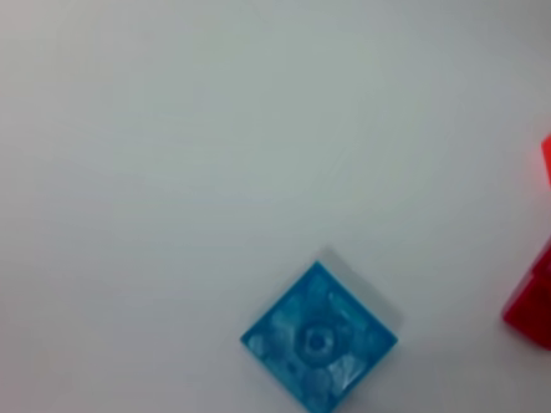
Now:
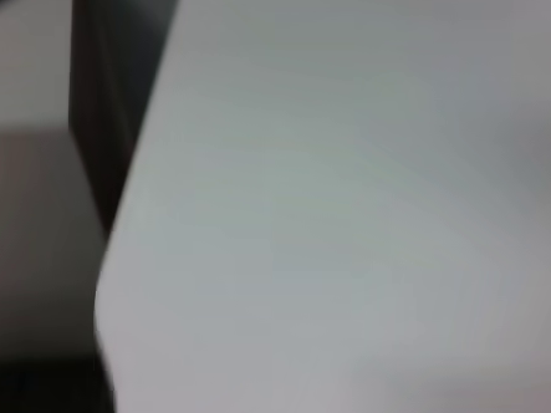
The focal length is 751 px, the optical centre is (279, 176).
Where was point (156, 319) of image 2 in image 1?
[20, 36]
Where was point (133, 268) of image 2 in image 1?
out of view
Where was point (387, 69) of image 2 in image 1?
out of view
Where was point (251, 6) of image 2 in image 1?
out of view
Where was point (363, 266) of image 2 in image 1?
out of view
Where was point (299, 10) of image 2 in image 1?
out of view
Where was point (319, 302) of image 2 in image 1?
[226, 14]
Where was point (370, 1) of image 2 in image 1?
out of view
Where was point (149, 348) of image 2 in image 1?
[14, 71]
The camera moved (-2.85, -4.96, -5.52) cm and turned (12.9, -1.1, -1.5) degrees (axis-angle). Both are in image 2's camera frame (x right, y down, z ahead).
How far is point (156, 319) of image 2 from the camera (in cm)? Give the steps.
Same point in image 1: (20, 36)
Lens distortion: small
Corrected for the turn = (20, 36) rotated by (-12.9, 1.1, 1.5) degrees = (42, 201)
Parallax in y = 201 - 319 = -118 px
Pixels from centre = 201 - 176 = 25 px
Depth = (focal length * move down - pixels from centre * move ahead) / parallax = (751 * (-4.96) - 25 * (-5.52)) / (-118) = (-3724.96 - (-138)) / (-118) = -3586.96 / (-118) = 30.4 cm
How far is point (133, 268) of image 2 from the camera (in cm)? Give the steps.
Same point in image 1: out of view, so can't triangulate
Depth: about 31.8 cm
